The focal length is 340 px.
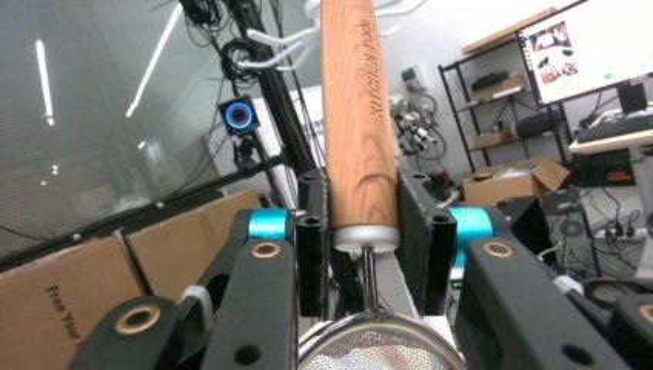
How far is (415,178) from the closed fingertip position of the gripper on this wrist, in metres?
0.023

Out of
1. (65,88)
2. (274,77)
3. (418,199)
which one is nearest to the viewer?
(418,199)

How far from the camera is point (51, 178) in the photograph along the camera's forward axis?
7.476ft

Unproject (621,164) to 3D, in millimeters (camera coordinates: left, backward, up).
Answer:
(-1902, -2142, 130)

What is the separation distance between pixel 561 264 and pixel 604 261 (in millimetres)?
230

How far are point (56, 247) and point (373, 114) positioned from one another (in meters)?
1.188

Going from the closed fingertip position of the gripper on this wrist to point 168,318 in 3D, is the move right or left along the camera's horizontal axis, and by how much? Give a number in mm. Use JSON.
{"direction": "left", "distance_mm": 34}

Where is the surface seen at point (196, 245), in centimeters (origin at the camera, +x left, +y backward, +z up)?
(71.3, -183.1, -33.7)

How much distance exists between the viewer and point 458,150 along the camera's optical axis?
300.6 centimetres

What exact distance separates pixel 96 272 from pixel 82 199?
1047 millimetres

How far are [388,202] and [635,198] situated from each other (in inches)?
100.81

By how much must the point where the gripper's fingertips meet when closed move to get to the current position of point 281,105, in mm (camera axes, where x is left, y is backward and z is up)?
(198, -1284, 335)

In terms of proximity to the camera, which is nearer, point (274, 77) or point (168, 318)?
point (168, 318)

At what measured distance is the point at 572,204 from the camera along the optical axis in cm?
140.9

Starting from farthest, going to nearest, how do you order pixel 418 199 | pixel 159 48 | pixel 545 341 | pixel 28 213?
pixel 159 48, pixel 28 213, pixel 418 199, pixel 545 341

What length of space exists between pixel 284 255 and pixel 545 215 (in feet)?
5.468

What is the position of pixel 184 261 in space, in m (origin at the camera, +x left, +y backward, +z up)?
(0.762, -1.785, -0.411)

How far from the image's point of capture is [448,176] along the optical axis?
311.9 centimetres

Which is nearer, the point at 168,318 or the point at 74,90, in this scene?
the point at 168,318

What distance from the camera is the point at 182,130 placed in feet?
9.157

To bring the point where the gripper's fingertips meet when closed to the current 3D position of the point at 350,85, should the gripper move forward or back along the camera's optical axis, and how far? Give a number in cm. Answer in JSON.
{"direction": "forward", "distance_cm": 1.9}

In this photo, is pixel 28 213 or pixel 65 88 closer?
pixel 28 213

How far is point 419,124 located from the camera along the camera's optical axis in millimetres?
3094

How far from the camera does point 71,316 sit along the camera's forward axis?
4.920 feet

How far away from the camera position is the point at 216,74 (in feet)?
9.810

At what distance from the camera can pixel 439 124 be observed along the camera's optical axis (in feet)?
10.024

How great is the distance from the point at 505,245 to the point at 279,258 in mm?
47
